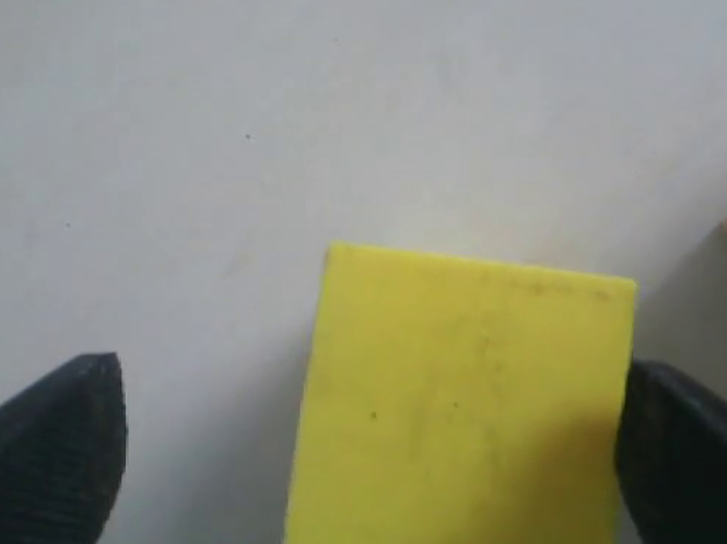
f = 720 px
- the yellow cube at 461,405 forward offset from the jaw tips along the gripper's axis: 0.010 metres
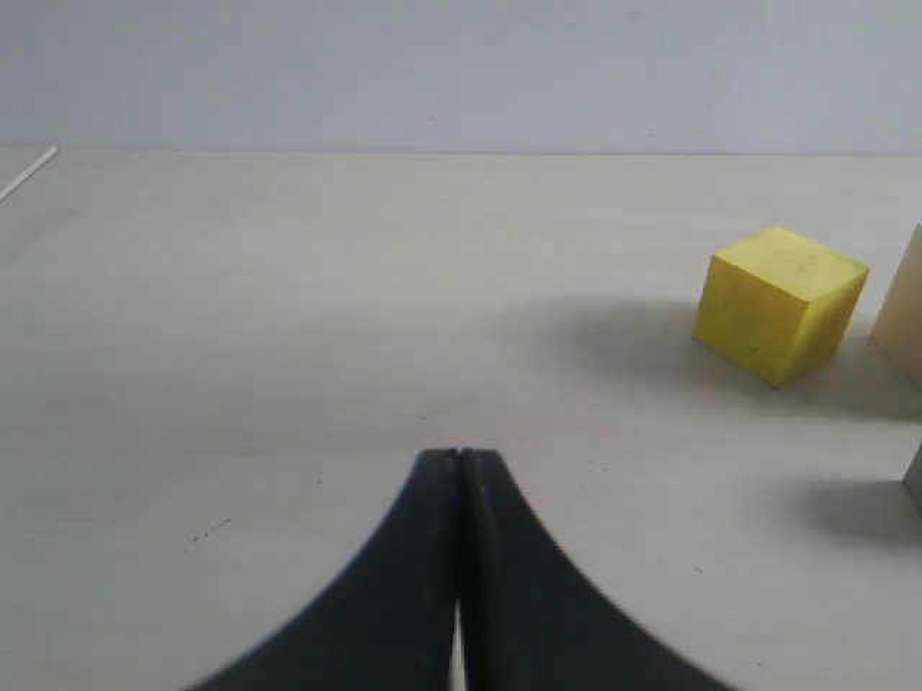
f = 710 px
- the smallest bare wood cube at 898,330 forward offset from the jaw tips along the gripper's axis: 0.289 metres
